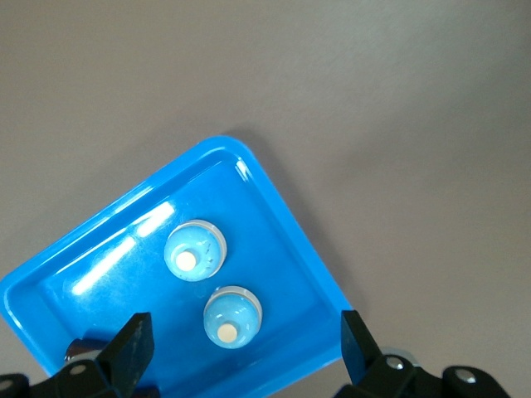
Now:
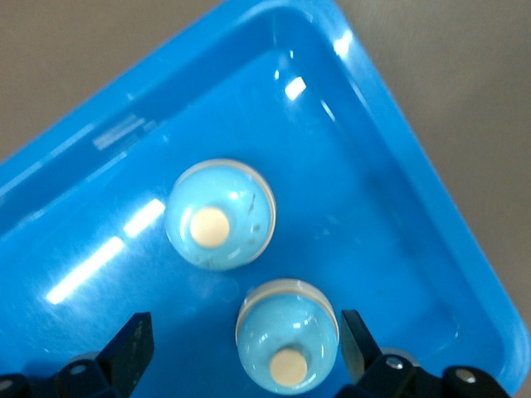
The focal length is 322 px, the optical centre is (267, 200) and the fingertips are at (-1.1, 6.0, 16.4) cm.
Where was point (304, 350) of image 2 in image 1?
[236, 324]
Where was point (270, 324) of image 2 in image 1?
[219, 310]
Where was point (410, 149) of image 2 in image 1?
[289, 222]
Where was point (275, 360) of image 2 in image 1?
[220, 329]
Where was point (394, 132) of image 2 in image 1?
[280, 212]
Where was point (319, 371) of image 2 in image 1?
[246, 336]
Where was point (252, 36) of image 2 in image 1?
[209, 161]
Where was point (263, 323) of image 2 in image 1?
[216, 310]
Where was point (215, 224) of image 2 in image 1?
[188, 259]
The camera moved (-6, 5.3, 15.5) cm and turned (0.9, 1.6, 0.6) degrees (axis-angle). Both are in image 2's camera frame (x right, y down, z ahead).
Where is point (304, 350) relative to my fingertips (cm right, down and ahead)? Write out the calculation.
In image 1: (236, 324)
Lens distortion: small
With the camera's turn undone = (236, 324) rotated by (-0.9, -1.6, -0.6) degrees = (228, 331)
Disparity in x = 228 - 304 = -76 px
Pixels from centre = 228 - 267 = -39 px
Depth = (focal length × move right - pixels from centre × move ahead) / disparity = (322 × (-6) - (-39) × 15.5) / (-76) = (-1932 - (-604.5)) / (-76) = -1327.5 / (-76) = 17.5 cm
Right of the camera = (x - centre x) × depth / focal length = (304 - 267) × 17.5 / 322 = 2.0 cm
Down from the camera = (y - centre y) × depth / focal length = (350 - 200) × 17.5 / 322 = 8.2 cm
Offset = (right, down, depth) - fingertips = (2.0, 8.2, 17.5) - (-1.1, 6.0, 16.4) = (3.1, 2.2, 1.1) cm
Would closing now pinch that exact spot? no
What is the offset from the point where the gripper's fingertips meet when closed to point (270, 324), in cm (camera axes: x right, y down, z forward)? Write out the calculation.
In image 1: (219, 310)
Lens distortion: small
With the camera's turn undone = (219, 310) rotated by (-0.9, -1.6, -0.6) degrees = (211, 317)
Disparity in x = 211 - 270 = -59 px
Pixels from centre = 211 - 267 = -56 px
Depth = (focal length × move right - pixels from centre × move ahead) / disparity = (322 × (-6) - (-56) × 15.5) / (-59) = (-1932 - (-868)) / (-59) = -1064 / (-59) = 18.0 cm
Right of the camera = (x - centre x) × depth / focal length = (270 - 267) × 18.0 / 322 = 0.2 cm
Down from the camera = (y - centre y) × depth / focal length = (324 - 200) × 18.0 / 322 = 6.9 cm
Offset = (right, down, depth) - fingertips = (0.2, 6.9, 18.0) - (-1.1, 6.0, 16.4) = (1.3, 0.9, 1.6) cm
Would closing now pinch that exact spot? maybe
